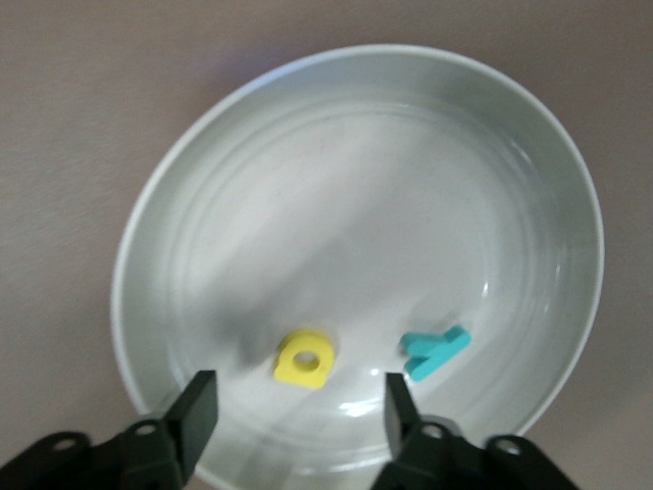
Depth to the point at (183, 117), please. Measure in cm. 14.7 cm
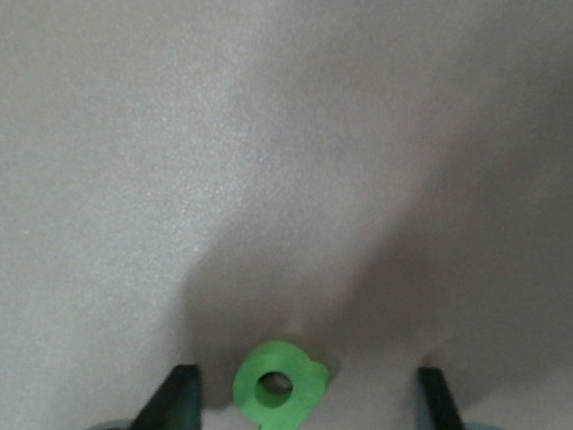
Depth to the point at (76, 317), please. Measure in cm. 16.9 cm
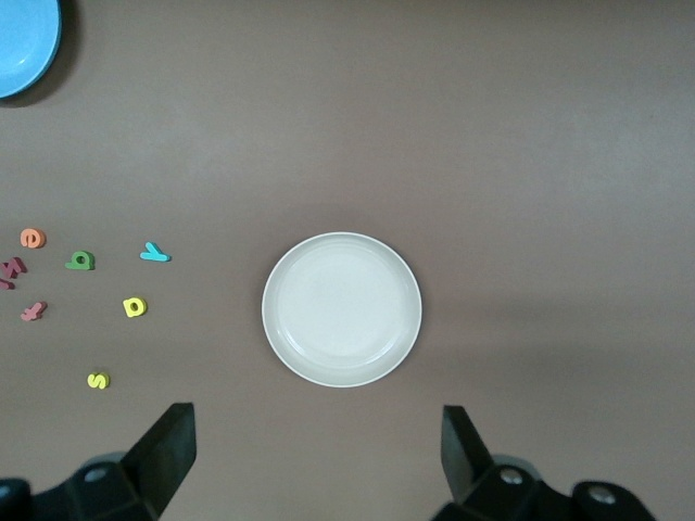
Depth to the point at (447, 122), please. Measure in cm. 51.3 cm
